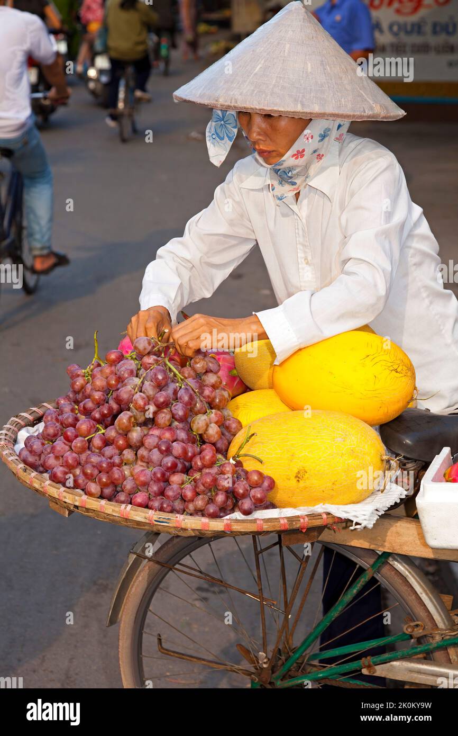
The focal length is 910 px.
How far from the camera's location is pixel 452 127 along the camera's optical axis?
13.5 meters

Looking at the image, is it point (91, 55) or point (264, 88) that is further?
point (91, 55)

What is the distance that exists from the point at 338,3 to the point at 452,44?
572cm

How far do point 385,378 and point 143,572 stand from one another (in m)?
0.86

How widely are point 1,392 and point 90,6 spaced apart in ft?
46.3

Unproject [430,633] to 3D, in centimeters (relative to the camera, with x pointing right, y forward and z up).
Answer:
(54, 242, -70)

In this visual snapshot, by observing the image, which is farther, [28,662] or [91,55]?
[91,55]

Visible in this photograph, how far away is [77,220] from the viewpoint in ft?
30.4

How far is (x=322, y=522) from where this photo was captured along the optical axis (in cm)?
209

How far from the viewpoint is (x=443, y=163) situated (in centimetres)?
1130

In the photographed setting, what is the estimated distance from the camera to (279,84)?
2330 millimetres

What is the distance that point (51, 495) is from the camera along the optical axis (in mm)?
2162

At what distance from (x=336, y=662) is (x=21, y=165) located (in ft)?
15.2

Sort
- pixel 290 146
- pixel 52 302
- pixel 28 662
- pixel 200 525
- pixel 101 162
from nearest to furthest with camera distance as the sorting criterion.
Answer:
pixel 200 525 < pixel 290 146 < pixel 28 662 < pixel 52 302 < pixel 101 162

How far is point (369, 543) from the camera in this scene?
236 centimetres

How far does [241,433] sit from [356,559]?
541 millimetres

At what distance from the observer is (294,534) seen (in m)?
2.24

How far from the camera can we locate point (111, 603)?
2555mm

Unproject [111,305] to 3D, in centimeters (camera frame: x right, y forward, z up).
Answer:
(-90, 698, 48)

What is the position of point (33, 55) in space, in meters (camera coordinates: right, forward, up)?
(-1.32, 6.14, 2.11)

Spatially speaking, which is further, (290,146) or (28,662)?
(28,662)

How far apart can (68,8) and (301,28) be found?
49.7ft

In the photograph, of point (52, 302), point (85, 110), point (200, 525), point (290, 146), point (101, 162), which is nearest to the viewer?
point (200, 525)
